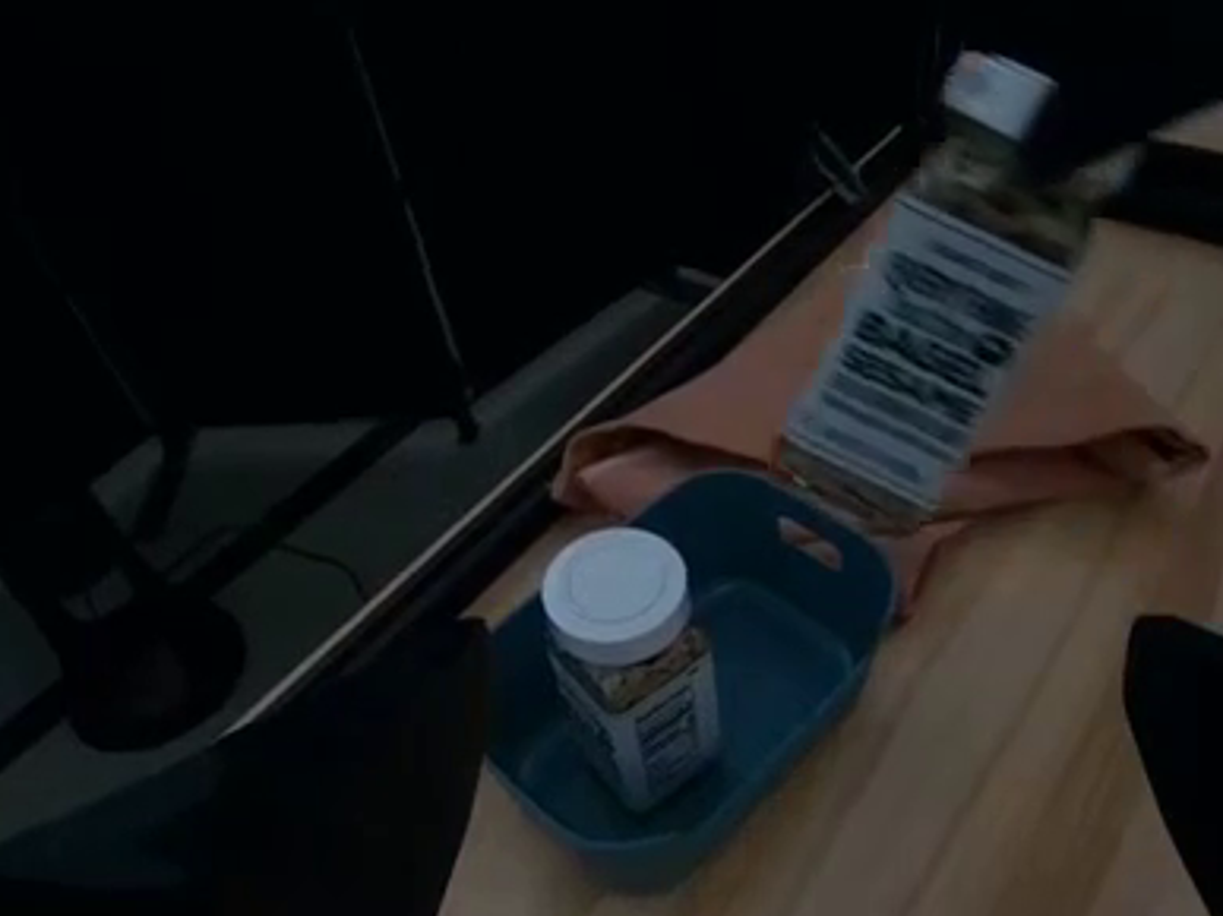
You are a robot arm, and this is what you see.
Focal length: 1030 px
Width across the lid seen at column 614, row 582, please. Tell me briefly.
About 0.044 m.
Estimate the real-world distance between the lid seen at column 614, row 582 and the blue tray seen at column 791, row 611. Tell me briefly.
Estimated: 0.133 m.
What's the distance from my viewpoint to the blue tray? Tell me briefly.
About 0.429 m.
